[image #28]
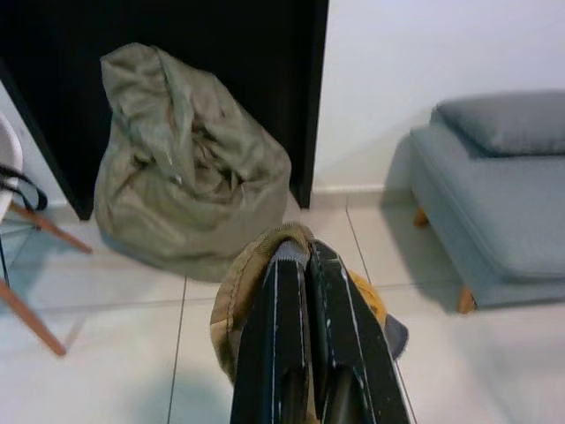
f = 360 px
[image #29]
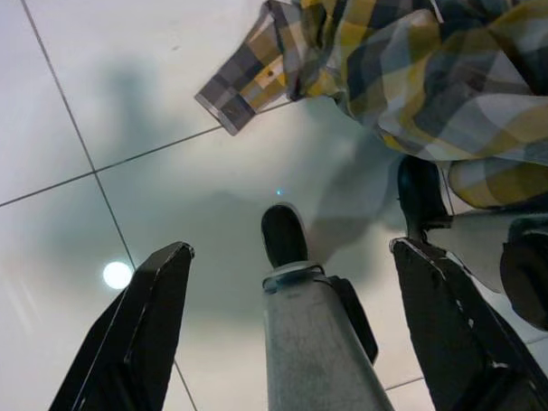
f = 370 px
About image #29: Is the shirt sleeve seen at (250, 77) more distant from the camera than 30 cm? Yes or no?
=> Yes
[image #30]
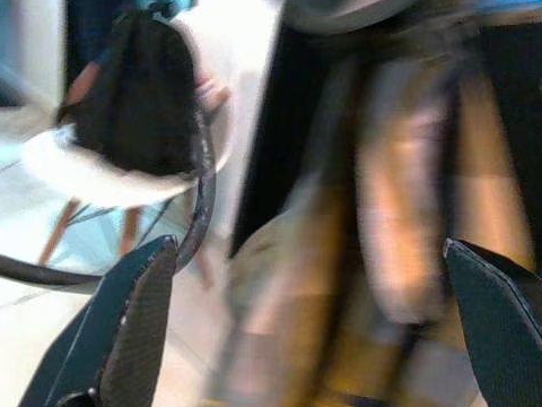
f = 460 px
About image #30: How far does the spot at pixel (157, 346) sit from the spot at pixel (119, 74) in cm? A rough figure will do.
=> Looks like 100 cm.
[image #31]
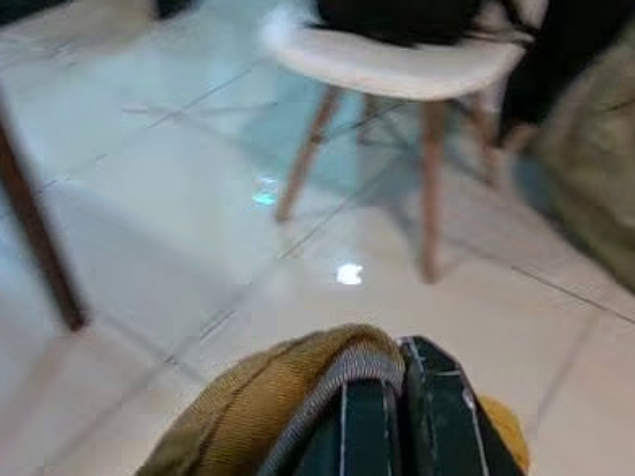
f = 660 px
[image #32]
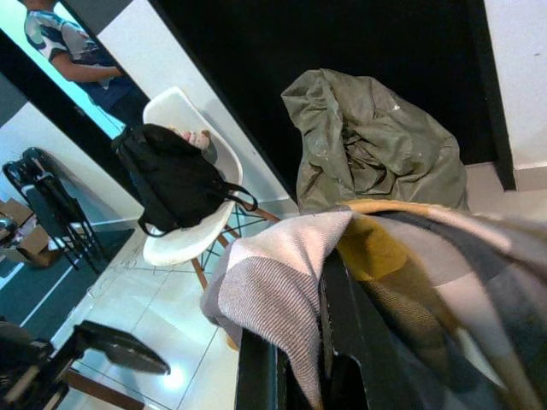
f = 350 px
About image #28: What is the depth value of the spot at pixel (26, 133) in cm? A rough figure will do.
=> It's about 101 cm away.
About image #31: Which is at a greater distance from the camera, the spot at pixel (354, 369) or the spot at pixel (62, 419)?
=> That would be the spot at pixel (62, 419).
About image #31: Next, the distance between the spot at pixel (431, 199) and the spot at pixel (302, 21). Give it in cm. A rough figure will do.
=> Around 37 cm, point to point.
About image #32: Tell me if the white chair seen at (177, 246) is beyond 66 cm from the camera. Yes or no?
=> Yes
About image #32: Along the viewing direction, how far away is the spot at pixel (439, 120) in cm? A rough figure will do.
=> Estimated at 107 cm.
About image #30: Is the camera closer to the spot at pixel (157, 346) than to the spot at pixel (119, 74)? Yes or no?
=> Yes
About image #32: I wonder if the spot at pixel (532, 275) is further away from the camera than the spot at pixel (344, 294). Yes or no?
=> Yes
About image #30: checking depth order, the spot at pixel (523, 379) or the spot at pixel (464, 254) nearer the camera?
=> The spot at pixel (523, 379) is closer.
